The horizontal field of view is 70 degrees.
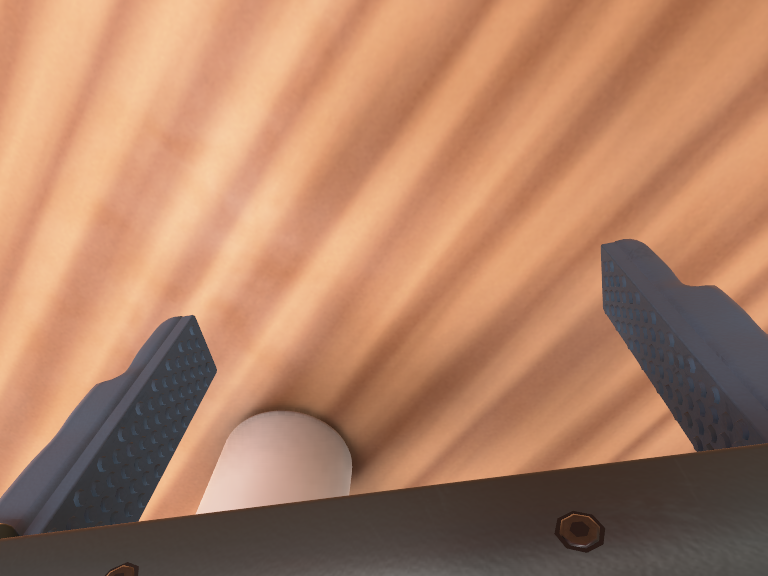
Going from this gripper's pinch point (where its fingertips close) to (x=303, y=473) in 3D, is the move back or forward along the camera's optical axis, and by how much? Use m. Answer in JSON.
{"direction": "forward", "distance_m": 0.076}

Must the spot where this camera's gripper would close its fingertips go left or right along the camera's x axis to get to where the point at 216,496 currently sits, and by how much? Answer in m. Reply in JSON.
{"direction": "left", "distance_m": 0.070}

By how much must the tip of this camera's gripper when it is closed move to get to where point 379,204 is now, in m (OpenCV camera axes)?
(-0.005, -0.039, 0.063)

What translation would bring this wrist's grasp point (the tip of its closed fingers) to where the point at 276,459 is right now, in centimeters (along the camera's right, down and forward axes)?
(-4.8, 6.6, 7.8)

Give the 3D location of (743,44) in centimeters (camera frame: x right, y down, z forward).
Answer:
(12.1, -8.2, 18.6)

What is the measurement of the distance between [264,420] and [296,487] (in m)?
0.043

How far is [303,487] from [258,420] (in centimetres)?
4.6

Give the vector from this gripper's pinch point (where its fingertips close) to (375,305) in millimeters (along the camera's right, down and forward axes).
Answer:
(-7, 1, 83)

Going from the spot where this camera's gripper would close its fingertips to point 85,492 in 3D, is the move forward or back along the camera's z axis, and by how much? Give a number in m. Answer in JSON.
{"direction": "back", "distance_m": 0.052}

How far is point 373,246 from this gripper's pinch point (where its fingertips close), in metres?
0.075

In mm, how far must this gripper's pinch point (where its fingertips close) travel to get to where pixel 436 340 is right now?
94

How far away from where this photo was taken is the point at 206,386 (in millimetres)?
154

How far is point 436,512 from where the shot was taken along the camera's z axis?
6.1 cm

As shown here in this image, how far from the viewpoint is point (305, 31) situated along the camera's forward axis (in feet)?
0.619

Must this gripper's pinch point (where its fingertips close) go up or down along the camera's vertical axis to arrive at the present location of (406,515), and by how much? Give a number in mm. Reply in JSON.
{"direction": "down", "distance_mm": 19}

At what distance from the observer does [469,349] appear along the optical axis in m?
0.244

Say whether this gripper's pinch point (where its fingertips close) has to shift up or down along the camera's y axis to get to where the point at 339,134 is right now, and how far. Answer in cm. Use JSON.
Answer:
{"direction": "up", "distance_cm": 6.3}

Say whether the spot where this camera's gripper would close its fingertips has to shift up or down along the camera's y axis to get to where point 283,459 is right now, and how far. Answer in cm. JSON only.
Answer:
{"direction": "down", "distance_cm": 6.6}

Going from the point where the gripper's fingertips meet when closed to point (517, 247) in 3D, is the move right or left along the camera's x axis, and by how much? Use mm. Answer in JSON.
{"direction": "right", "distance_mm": 51}

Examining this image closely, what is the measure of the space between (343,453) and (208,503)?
0.213 feet
